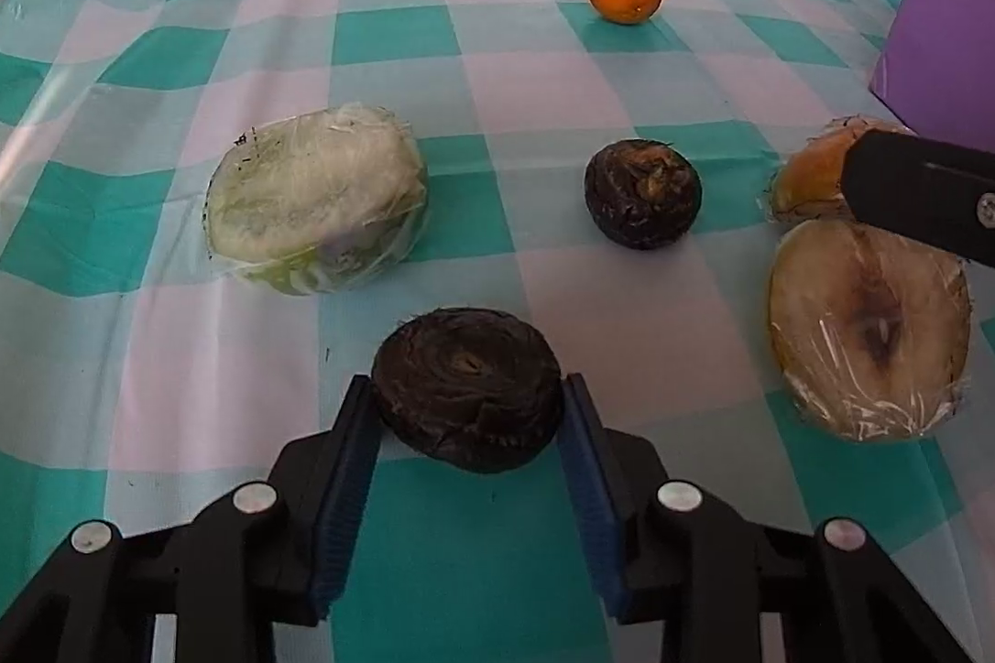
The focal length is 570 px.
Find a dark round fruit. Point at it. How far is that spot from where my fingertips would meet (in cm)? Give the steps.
Where the fingertips would meet: at (469, 400), depth ≈ 13.1 cm
Dark round fruit: at (464, 385), depth ≈ 10.5 cm
Forward = object depth − fingertip depth = 10.5 − 13.1 = -2.6 cm
Right of the fingertips ≈ -0.1 cm
Down from the fingertips ≈ -1.0 cm
Total distance = √(forward² + right² + down²) = √((-2.6)² + (-0.1)² + (-1.0)²) = 2.8 cm
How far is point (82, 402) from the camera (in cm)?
12.3
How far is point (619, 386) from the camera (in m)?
0.135
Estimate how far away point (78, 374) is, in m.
0.128
